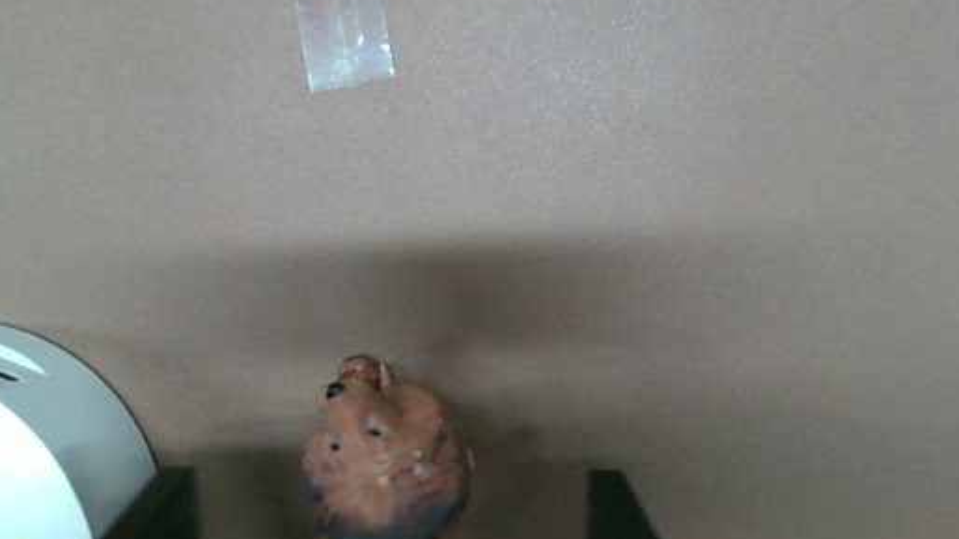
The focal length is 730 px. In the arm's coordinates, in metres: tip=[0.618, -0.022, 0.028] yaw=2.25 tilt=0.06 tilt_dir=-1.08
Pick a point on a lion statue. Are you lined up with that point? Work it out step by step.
Lion statue: pixel (383, 508)
Going straight down, the gripper lands at: (393, 490)
Offset right in the picture: about 0.001 m
Offset up in the picture: about 0.007 m, ignoring height (the point only appears below the landing spot because of the viewpoint)
Picture right, in the arm's axes = (cos(yaw), sin(yaw)) = (cos(2.25), sin(2.25)) = (-0.628, 0.778)
Picture up, in the arm's axes = (-sin(yaw), cos(yaw)) = (-0.778, -0.628)
Move = offset right * picture right + offset up * picture up = 0.001 * (-0.628, 0.778) + 0.007 * (-0.778, -0.628) = (-0.006, -0.004) m
Goal = tip + move = (0.618, -0.022) + (-0.006, -0.004) = (0.612, -0.026) m
Length of the move = sqrt((-0.006)^2 + (-0.004)^2) = 0.007 m
Lined up (within 0.02 m)? 0.007 < 0.02, so yes
